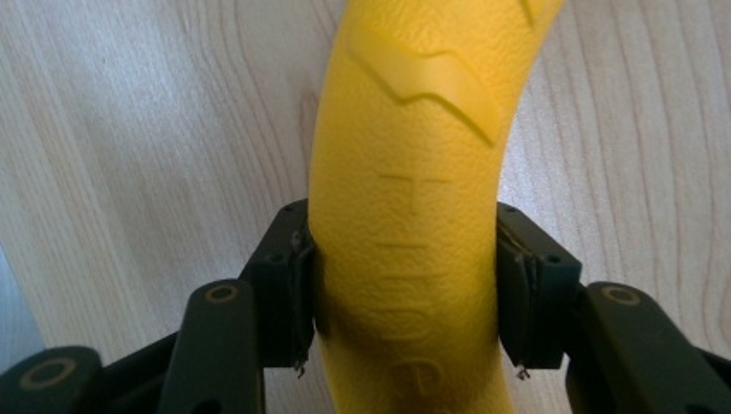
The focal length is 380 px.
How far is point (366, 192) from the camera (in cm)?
6.2
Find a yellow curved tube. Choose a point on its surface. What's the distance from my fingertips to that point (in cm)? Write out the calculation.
Where the fingertips would meet: at (394, 228), depth ≈ 11.2 cm
Yellow curved tube: at (433, 57), depth ≈ 5.4 cm
Ahead = object depth - fingertip depth = 5.4 - 11.2 = -5.8 cm
Right of the fingertips ≈ 0.1 cm
Down from the fingertips ≈ -2.8 cm
Distance = √(ahead² + right² + down²) = √((-5.8)² + 0.1² + (-2.8)²) = 6.4 cm
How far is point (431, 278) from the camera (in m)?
0.07
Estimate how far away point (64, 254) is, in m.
0.11
